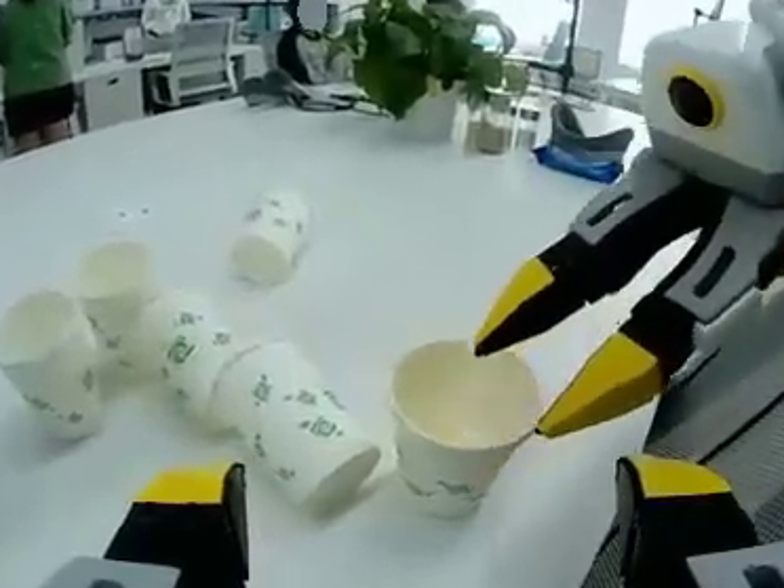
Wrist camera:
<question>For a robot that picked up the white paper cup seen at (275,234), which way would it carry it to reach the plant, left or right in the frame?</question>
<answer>right</answer>
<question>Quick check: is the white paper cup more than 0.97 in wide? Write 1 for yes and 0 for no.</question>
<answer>1</answer>
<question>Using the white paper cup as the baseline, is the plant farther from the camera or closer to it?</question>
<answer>farther</answer>
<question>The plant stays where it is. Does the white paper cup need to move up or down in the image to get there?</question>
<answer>up</answer>
